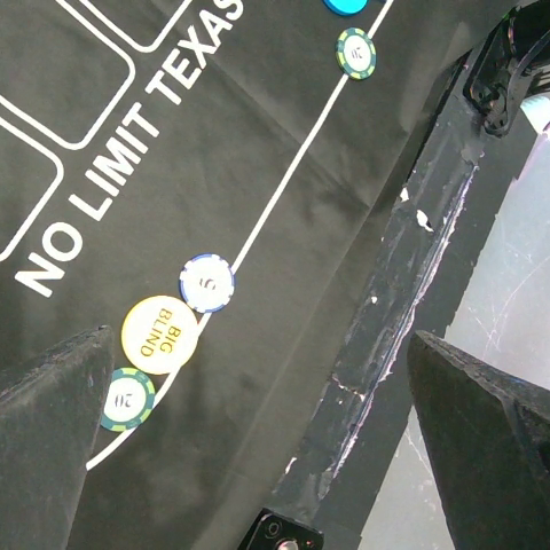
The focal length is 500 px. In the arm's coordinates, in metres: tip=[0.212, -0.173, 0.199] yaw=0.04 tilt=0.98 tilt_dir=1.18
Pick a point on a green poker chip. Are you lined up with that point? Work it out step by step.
Green poker chip: pixel (127, 407)
Going straight down, the gripper lands at: (105, 303)
Error right in the picture ≈ 0.013 m
Error up in the picture ≈ -0.067 m
Picture right, in the arm's axes = (cos(yaw), sin(yaw)) = (cos(0.04), sin(0.04)) = (0.999, 0.040)
Picture up, in the arm's axes = (-sin(yaw), cos(yaw)) = (-0.040, 0.999)
Move = error right × picture right + error up × picture up = 0.013 × (0.999, 0.040) + (-0.067) × (-0.040, 0.999) = (0.016, -0.066) m
New position = tip + move = (0.212, -0.173) + (0.016, -0.066) = (0.228, -0.239) m
Length of the move = √(0.016² + (-0.066)²) = 0.068 m
Lined up (within 0.02 m)? 0.068 ≥ 0.02, so no
